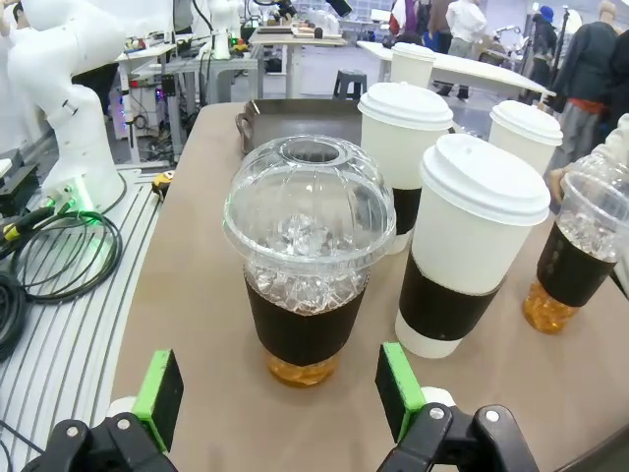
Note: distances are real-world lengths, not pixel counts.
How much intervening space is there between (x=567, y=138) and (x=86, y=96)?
9.636 ft

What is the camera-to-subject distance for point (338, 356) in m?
0.272

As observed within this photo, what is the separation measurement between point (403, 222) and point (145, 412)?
309 mm

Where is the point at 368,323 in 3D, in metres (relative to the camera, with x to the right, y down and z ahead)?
(0.047, 0.070, 0.311)

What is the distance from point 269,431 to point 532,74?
4.942 meters

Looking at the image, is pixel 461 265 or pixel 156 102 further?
pixel 156 102

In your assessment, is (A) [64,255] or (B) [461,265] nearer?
(B) [461,265]

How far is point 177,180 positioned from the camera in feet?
1.606

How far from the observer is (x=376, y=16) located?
5.589m

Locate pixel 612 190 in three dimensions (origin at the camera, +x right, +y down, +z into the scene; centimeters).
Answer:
(23.2, -4.2, 20.5)

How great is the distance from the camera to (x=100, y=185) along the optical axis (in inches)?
24.79

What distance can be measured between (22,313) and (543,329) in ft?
2.316

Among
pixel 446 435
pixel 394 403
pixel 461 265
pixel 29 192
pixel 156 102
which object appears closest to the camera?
pixel 446 435

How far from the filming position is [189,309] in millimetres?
310

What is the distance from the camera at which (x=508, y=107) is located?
0.335m

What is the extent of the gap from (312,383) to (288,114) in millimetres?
591

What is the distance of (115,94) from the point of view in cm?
252.4

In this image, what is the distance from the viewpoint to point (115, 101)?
8.358ft

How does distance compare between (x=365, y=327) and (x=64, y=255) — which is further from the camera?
(x=64, y=255)

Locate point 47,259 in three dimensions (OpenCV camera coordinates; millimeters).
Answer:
(-504, 28, 537)

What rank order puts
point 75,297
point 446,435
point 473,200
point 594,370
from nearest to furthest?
point 446,435 < point 473,200 < point 594,370 < point 75,297

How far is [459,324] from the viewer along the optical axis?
0.244 meters

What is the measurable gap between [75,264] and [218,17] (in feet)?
6.420
